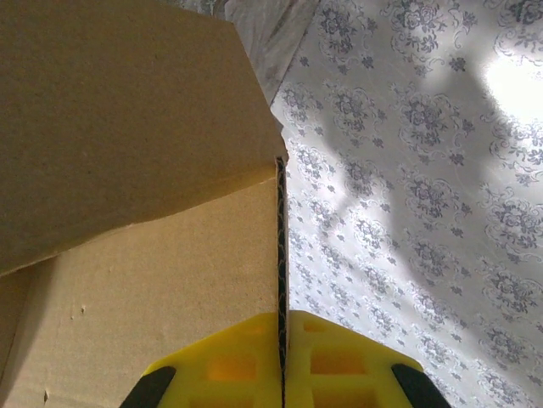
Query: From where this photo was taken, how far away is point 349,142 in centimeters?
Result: Along the camera's viewing axis, point 349,142 is 40.6cm out.
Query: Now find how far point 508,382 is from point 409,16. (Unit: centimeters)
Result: Straight-line distance, point 409,16 to point 508,382: 44.4cm.
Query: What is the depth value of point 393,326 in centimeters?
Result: In camera coordinates, point 393,326 has a depth of 53.6cm.
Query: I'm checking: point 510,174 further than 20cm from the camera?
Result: Yes
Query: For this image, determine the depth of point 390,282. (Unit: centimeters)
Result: Point 390,282 has a depth from the camera of 48.5cm.
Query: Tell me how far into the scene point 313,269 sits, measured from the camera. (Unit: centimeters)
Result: The distance from the camera to point 313,269 is 63.2cm.
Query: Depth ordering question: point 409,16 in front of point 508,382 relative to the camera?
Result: Yes
